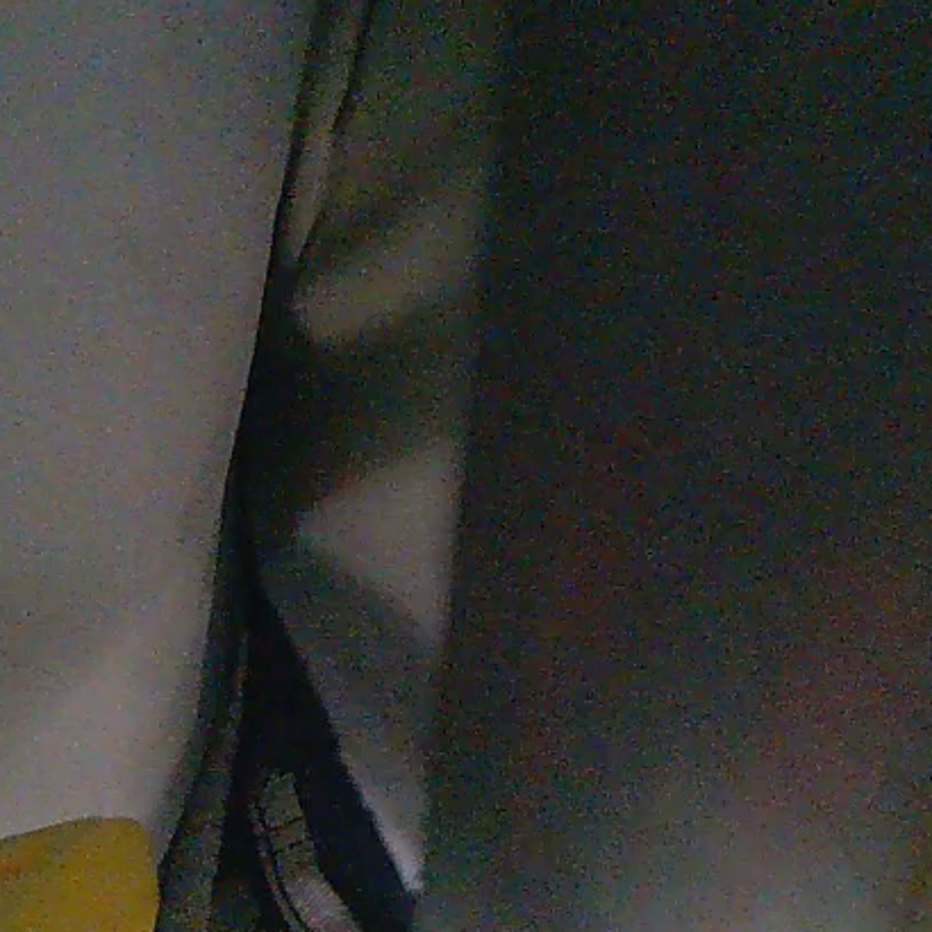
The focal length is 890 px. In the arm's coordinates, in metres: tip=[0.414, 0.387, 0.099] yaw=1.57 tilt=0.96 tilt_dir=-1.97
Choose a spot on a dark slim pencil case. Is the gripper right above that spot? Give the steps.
Dark slim pencil case: pixel (758, 569)
Spot straight below the gripper: (777, 794)
Offset right in the picture: about -0.003 m
Offset up in the picture: about 0.028 m
Picture right, in the arm's axes = (cos(yaw), sin(yaw)) = (cos(1.57), sin(1.57)) = (0.001, 1.000)
Picture up, in the arm's axes = (-sin(yaw), cos(yaw)) = (-1.000, 0.001)
Move = offset right * picture right + offset up * picture up = -0.003 * (0.001, 1.000) + 0.028 * (-1.000, 0.001) = (-0.028, -0.003) m
Goal = tip + move = (0.414, 0.387) + (-0.028, -0.003) = (0.386, 0.384) m
Length of the move = sqrt((-0.028)^2 + (-0.003)^2) = 0.028 m
Lined up (within 0.02 m)? 0.028 >= 0.02, so no
